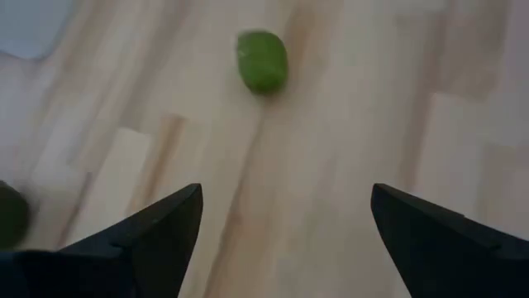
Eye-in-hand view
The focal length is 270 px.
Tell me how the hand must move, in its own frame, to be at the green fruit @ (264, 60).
1.2 centimetres left, then 5.0 centimetres up, then 13.4 centimetres forward.
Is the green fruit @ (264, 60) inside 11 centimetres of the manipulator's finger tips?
No.
